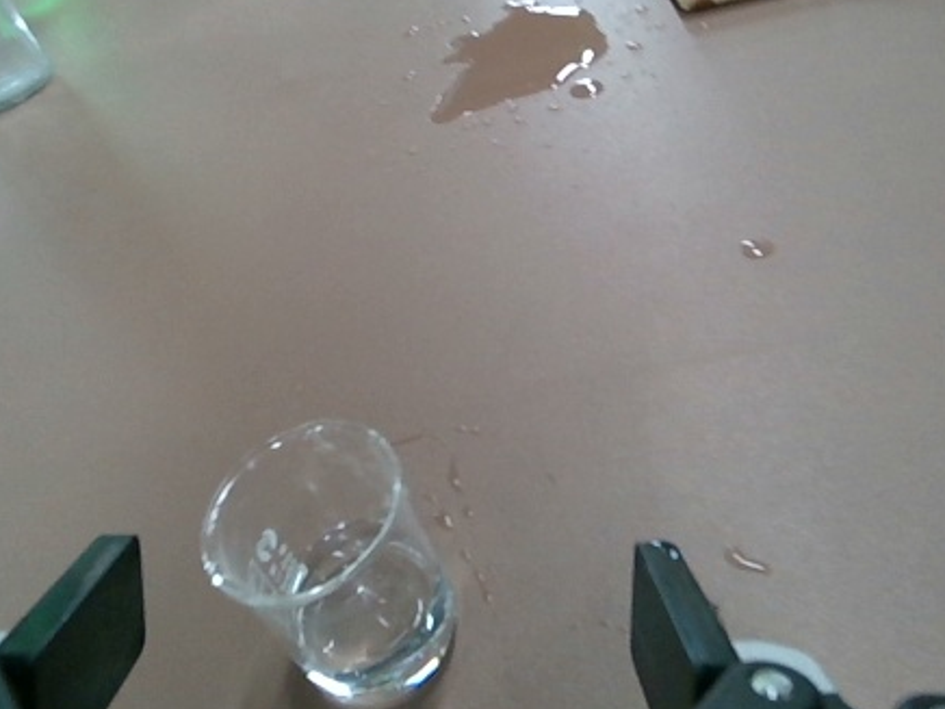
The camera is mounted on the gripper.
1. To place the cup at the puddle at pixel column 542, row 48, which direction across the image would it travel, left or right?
right
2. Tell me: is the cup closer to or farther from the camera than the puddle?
closer
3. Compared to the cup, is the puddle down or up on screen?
up
